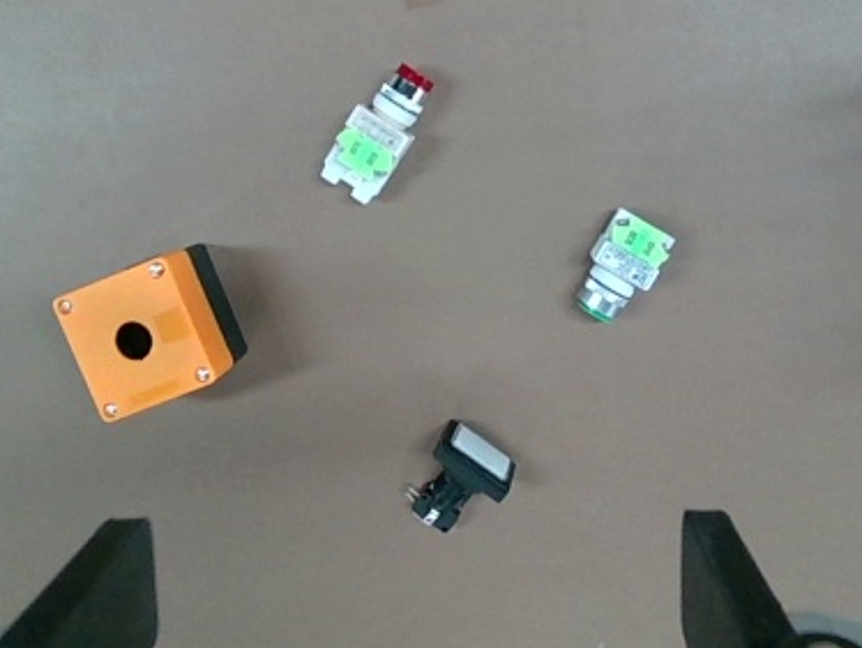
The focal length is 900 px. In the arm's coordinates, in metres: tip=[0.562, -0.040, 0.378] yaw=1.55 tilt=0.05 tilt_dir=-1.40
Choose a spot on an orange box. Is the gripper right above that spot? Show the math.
Orange box: at (153, 330)
Going straight down, the gripper lands at: (493, 237)
Error right in the image: about -0.187 m
Error up in the image: about -0.041 m
Image right, in the arm's axes = (cos(yaw), sin(yaw)) = (cos(1.55), sin(1.55)) = (0.021, 1.000)
Image up, in the arm's axes = (-sin(yaw), cos(yaw)) = (-1.000, 0.021)
Move = error right * image right + error up * image up = -0.187 * (0.021, 1.000) + (-0.041) * (-1.000, 0.021) = (0.037, -0.188) m
New position = tip + move = (0.562, -0.040) + (0.037, -0.188) = (0.599, -0.228) m
Length of the move = sqrt(0.037^2 + (-0.188)^2) = 0.192 m
Lined up (within 0.02 m)? 0.192 >= 0.02, so no
